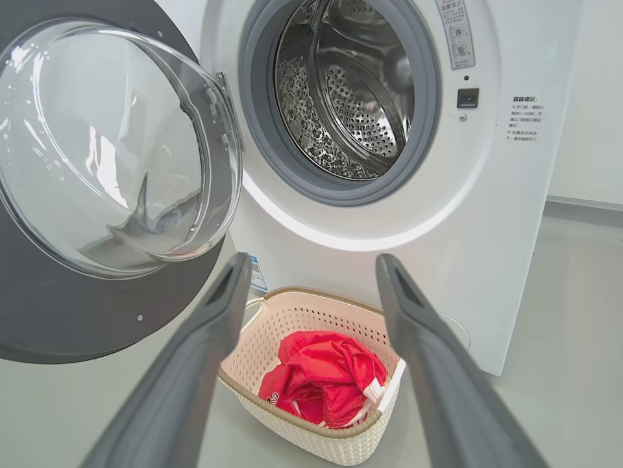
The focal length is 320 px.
| the door at (x=79, y=149) observed depth | 11.0 inches |
| straight-line distance the door at (x=79, y=149) to the perforated steel drum at (x=346, y=97) | 16.2 inches |
| relative depth the perforated steel drum at (x=346, y=97) wrt the surface at (x=182, y=168) | 6.6 inches |
| the surface at (x=200, y=153) depth | 15.8 inches |
| the surface at (x=43, y=286) / the surface at (x=513, y=175) distance | 19.2 inches |
